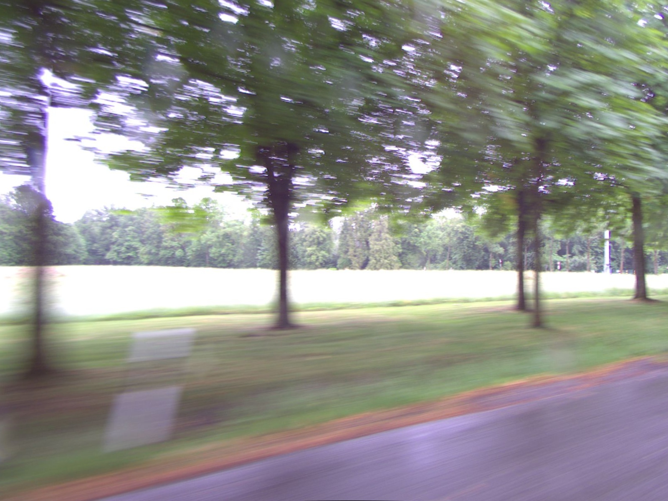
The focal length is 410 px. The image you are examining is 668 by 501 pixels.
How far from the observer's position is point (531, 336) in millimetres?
8916

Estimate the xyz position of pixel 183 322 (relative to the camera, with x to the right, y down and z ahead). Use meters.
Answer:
(-4.49, 2.09, 12.53)

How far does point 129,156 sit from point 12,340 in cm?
512

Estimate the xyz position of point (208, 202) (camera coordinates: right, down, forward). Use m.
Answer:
(-4.41, -1.64, 14.78)

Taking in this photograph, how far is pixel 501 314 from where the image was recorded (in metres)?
13.4

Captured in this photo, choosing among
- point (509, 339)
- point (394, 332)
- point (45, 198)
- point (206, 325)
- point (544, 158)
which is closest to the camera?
point (45, 198)

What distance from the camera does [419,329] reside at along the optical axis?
9.84 m

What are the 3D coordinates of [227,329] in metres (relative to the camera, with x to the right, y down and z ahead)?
(-2.79, 2.00, 10.97)

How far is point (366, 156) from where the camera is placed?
630cm

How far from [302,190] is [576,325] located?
34.9ft

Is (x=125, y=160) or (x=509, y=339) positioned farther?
(x=125, y=160)

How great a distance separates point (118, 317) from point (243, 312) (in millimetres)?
4286

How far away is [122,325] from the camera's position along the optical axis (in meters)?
12.4

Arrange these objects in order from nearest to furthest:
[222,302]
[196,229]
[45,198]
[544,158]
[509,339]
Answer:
[45,198] → [509,339] → [544,158] → [196,229] → [222,302]

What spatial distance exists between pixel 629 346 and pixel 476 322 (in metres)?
4.37

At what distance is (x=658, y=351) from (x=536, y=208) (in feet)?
14.3

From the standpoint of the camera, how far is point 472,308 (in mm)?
16171

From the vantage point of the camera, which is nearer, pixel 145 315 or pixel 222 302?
pixel 145 315

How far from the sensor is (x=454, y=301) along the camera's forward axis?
800 inches

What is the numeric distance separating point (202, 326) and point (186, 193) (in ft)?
15.3

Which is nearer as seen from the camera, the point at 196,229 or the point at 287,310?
the point at 287,310

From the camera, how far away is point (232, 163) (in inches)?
582

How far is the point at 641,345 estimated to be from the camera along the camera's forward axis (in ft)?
24.1
